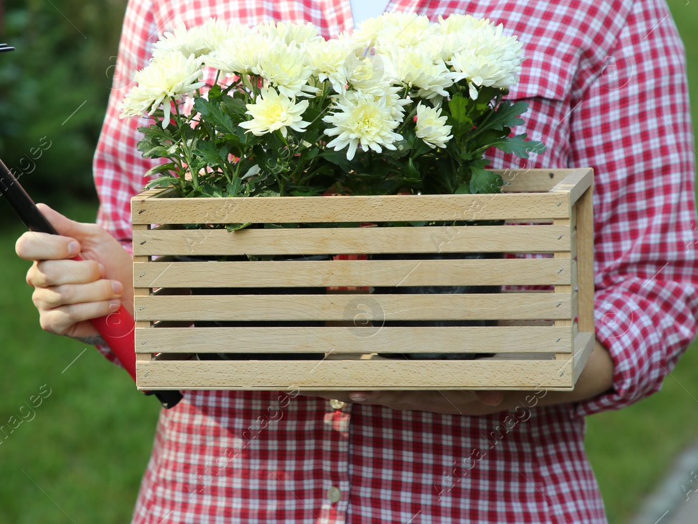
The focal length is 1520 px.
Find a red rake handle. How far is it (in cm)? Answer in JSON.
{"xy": [119, 338], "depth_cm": 121.4}
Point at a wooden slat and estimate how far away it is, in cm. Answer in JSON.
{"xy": [347, 208], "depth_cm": 106.8}
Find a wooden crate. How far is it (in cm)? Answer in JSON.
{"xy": [349, 343], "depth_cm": 107.0}
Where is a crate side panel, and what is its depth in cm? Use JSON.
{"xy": [350, 273], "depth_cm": 107.1}
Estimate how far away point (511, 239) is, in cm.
106.4
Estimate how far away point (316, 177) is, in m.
1.15
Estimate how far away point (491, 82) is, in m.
1.09
